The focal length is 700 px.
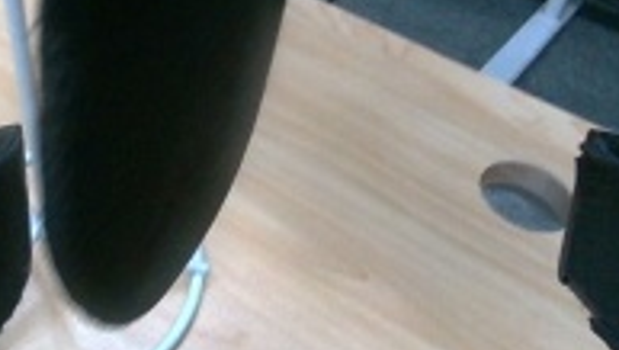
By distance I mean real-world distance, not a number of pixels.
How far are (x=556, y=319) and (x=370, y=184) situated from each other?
0.345 ft

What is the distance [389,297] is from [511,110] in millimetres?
165

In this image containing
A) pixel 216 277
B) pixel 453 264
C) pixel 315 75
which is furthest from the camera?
pixel 315 75

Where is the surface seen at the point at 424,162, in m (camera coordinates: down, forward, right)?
(-0.007, 0.386, 0.061)

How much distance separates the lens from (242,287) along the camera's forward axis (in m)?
0.308

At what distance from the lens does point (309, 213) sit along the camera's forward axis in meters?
0.345

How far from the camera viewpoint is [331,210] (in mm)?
350

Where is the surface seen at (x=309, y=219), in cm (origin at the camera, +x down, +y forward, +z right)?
(2.1, 34.3, -0.1)

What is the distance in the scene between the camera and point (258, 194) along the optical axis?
0.348 m

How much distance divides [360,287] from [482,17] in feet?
4.906

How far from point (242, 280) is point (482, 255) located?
0.385 ft

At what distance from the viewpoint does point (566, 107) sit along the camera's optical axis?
1.469 metres

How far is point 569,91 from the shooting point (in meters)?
1.507

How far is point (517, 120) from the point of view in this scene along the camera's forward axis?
1.388ft

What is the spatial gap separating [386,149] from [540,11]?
57.49 inches

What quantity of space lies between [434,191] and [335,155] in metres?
0.054

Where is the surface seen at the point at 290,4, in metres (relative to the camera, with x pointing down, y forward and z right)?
(-0.117, 0.476, -0.014)

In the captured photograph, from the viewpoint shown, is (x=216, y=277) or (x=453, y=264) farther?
(x=453, y=264)

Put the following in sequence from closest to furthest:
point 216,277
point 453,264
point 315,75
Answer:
point 216,277
point 453,264
point 315,75

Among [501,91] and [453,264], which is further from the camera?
[501,91]

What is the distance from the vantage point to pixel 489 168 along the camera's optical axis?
392 mm

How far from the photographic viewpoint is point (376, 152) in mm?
385
